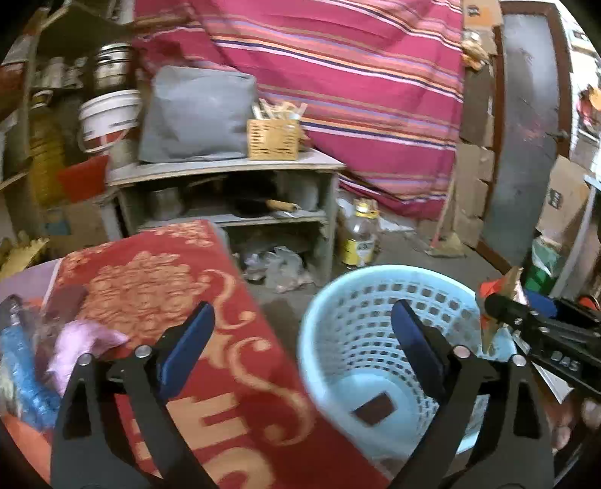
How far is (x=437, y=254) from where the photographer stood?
127.5 cm

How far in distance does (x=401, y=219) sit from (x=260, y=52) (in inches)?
50.34

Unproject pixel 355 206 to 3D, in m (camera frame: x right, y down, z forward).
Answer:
(0.261, -0.179, 1.084)

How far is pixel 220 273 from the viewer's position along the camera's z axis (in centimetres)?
30.1

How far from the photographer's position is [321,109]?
0.920 meters

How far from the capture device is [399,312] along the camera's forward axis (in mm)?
104

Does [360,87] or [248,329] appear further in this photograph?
[360,87]

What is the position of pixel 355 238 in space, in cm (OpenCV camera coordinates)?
(25.4, -2.9, 106.5)

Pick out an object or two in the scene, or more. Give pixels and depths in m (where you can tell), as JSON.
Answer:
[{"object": "wrapper", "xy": [491, 291], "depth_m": 0.140}, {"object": "basket", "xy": [320, 325]}]

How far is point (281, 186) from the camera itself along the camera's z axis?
2.912 feet

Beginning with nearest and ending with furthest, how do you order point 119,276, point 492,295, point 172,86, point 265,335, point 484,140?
point 492,295
point 265,335
point 119,276
point 172,86
point 484,140

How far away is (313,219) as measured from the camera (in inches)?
32.30

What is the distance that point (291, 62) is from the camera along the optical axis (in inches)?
31.03

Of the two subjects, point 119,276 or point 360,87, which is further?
point 360,87

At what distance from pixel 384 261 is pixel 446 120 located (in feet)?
3.109

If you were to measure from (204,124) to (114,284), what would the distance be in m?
0.593

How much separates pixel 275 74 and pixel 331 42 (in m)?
0.336

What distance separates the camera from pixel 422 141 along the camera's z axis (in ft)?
3.601
